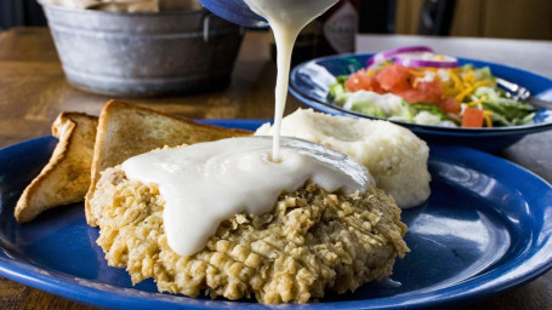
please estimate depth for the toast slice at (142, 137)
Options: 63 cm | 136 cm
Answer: 63 cm
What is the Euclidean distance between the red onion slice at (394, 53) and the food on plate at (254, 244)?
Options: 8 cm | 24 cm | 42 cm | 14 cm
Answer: 42 cm
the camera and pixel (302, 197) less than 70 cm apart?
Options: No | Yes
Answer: Yes
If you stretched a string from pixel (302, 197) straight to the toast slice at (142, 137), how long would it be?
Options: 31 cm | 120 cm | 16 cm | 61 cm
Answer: 16 cm
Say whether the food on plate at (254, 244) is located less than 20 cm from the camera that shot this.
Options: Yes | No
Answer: No
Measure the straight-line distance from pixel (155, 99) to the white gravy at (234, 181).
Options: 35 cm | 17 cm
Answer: 35 cm
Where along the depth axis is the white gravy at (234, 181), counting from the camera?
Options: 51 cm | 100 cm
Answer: 51 cm
